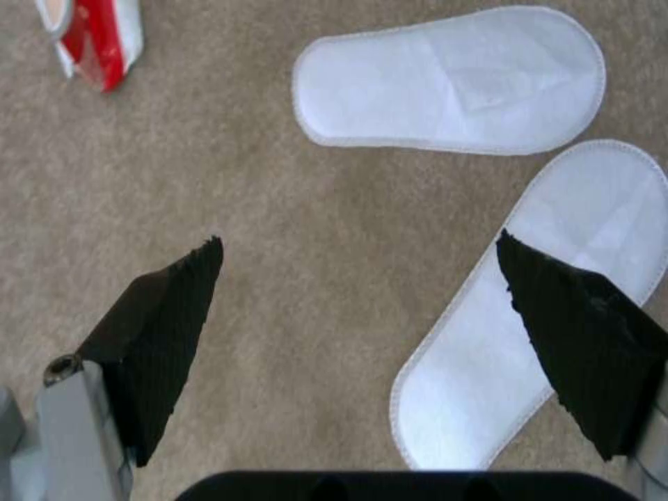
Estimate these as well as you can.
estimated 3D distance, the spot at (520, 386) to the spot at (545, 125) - 0.174 meters
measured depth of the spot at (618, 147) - 0.297 meters
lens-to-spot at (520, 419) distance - 0.279 meters
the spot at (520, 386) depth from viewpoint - 0.280 meters
